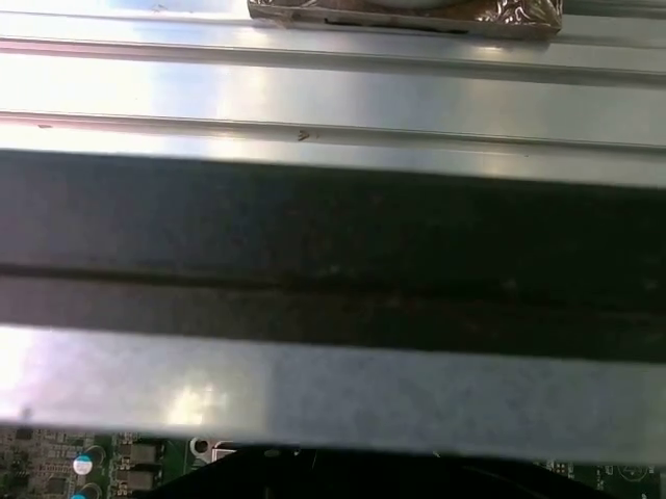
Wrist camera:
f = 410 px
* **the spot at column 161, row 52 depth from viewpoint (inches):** 8.5
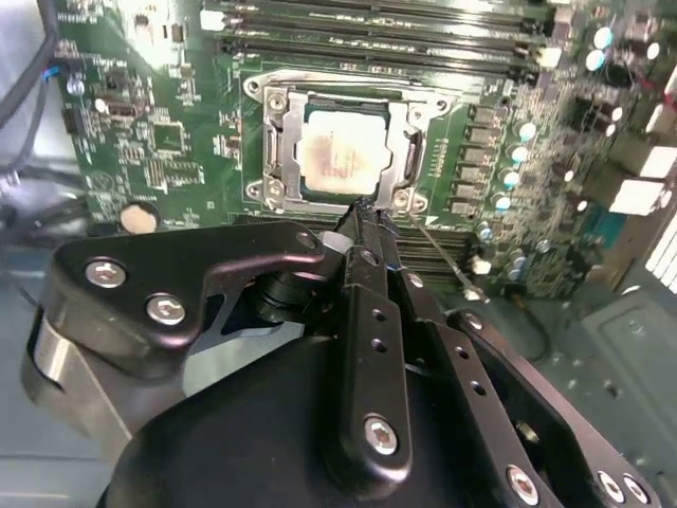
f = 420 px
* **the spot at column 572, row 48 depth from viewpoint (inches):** 7.7
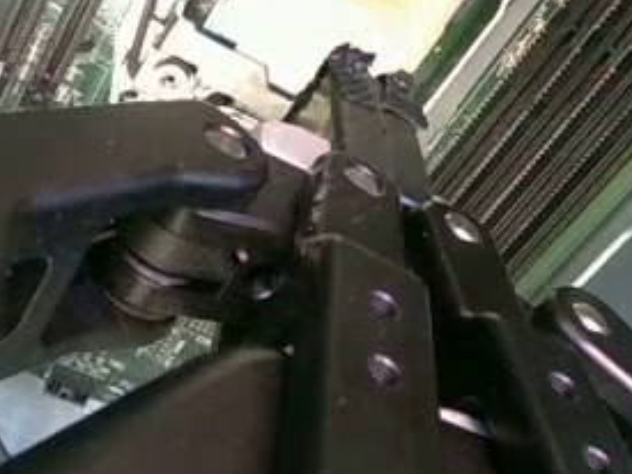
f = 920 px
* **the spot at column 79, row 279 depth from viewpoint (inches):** 4.2
